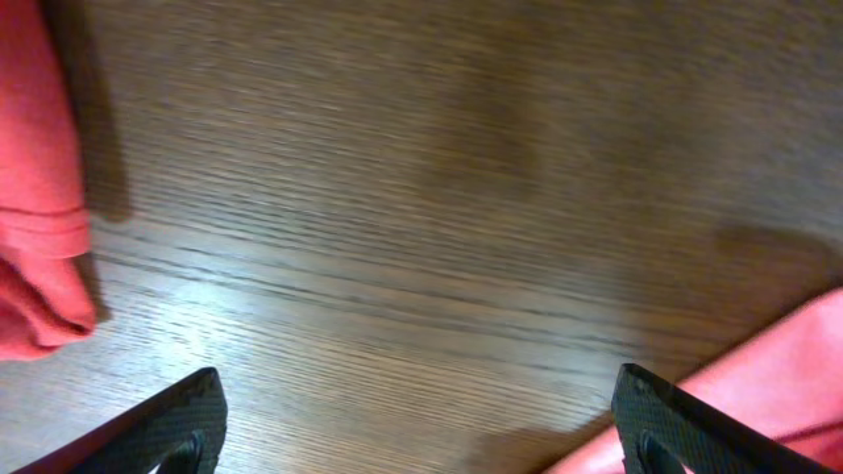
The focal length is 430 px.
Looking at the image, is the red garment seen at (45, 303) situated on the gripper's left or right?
left
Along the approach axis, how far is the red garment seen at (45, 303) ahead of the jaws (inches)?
2.1 in
